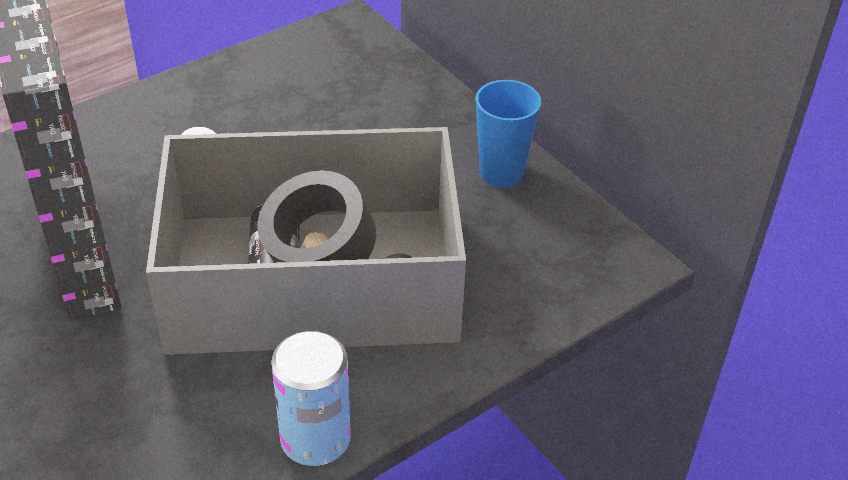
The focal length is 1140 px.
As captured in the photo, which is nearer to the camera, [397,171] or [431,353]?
[431,353]

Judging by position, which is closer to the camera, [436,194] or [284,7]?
[436,194]

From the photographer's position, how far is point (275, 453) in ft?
3.49

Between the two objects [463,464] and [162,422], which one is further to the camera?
[463,464]

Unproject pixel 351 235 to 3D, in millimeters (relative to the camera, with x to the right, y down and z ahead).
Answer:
(-70, -4, 1097)

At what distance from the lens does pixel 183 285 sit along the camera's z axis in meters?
1.08

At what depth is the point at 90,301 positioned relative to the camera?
1.17 meters

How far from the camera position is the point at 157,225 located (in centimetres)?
110.5

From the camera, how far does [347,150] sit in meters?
1.23

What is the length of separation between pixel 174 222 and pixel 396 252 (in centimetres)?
24.1

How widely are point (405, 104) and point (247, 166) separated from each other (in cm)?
28.4

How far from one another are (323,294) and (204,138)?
0.23 m

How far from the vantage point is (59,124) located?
3.306 ft

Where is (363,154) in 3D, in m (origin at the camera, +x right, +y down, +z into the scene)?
(-0.066, -0.093, 1.233)

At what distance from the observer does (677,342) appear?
1466mm

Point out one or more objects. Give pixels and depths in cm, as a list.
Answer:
- cup (505, 134): 126.8 cm
- can (312, 397): 97.8 cm

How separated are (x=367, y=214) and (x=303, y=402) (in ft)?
0.74

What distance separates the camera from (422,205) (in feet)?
4.24
